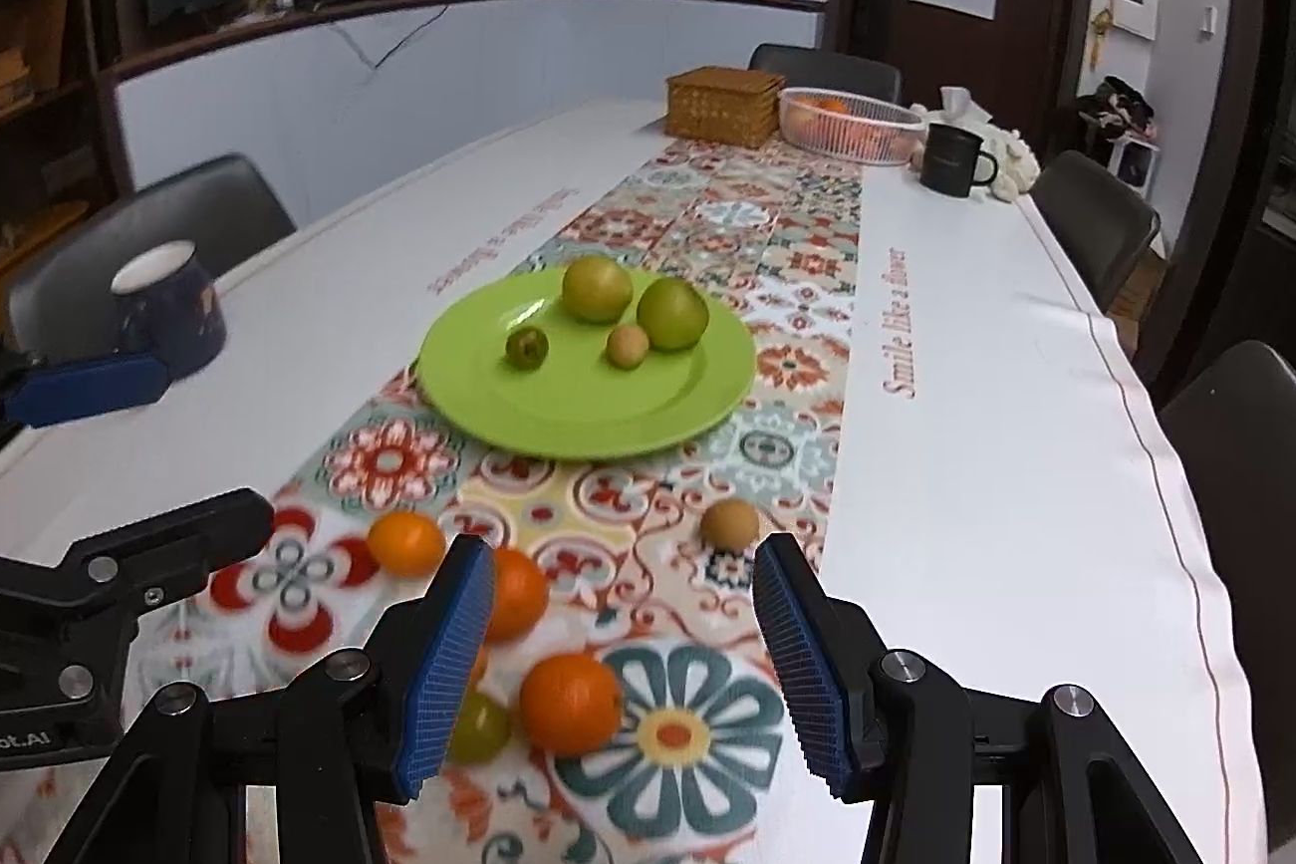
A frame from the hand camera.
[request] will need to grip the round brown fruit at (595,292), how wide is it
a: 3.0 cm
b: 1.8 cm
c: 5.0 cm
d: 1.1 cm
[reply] c
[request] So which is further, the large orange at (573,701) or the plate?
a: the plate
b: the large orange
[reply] a
